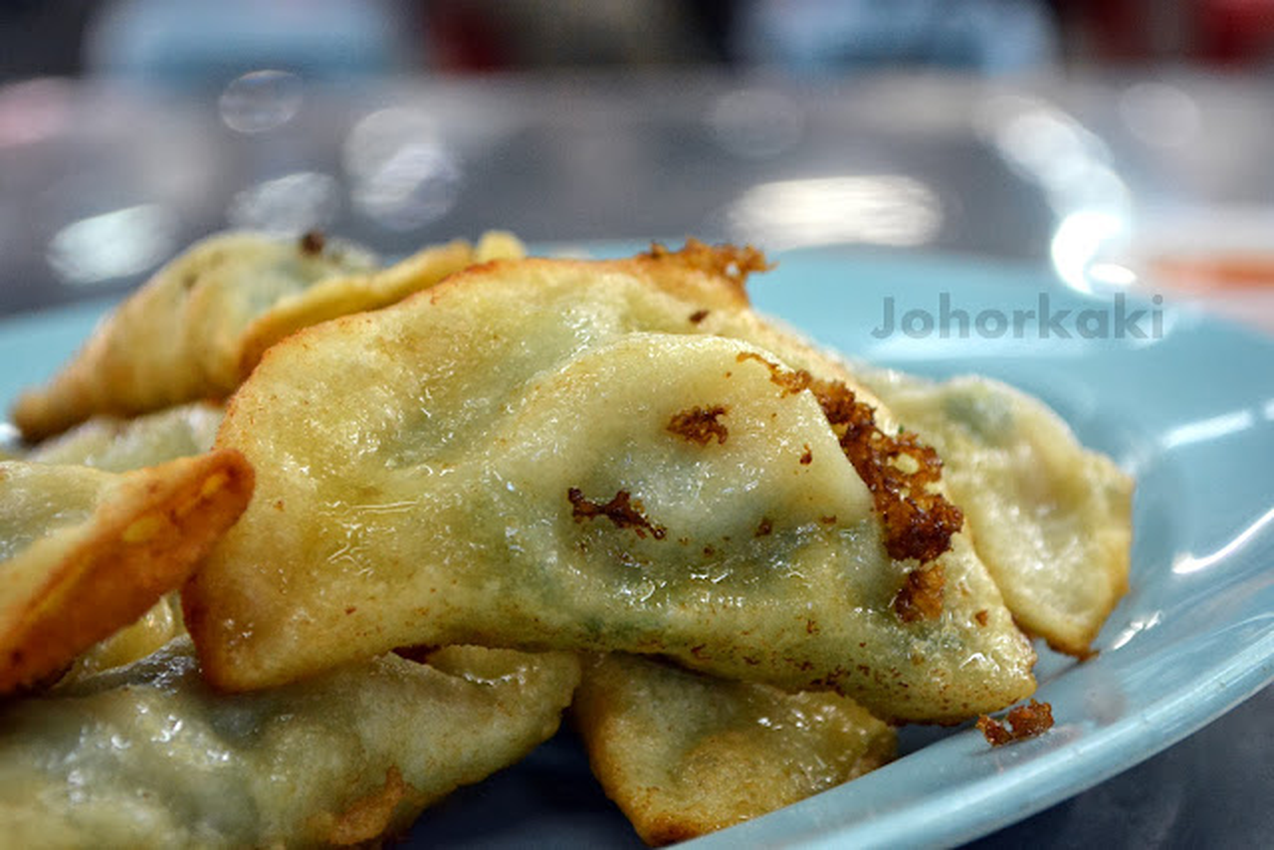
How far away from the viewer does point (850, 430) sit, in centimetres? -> 19.4 centimetres
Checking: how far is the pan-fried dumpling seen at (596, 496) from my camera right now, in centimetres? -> 18.9 centimetres
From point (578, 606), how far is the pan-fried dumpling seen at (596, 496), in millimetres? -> 11 millimetres
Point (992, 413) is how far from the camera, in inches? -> 9.0 inches
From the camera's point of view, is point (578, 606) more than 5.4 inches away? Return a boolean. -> true
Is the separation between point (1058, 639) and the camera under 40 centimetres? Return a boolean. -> true
